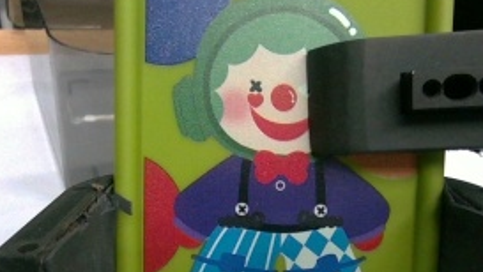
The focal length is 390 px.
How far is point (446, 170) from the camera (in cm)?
35.0
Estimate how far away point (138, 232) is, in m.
0.086
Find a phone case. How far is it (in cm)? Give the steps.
Position in the image: (276, 241)
Endpoints: (115, 185), (441, 185)
Size in the image = 441 − 115 = 326 px
True size ≈ 7.0 cm
Distance from the camera = focal length × true size / size in the image = 390 × 7.0 / 326 = 8.4 cm
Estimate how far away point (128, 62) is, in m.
0.083
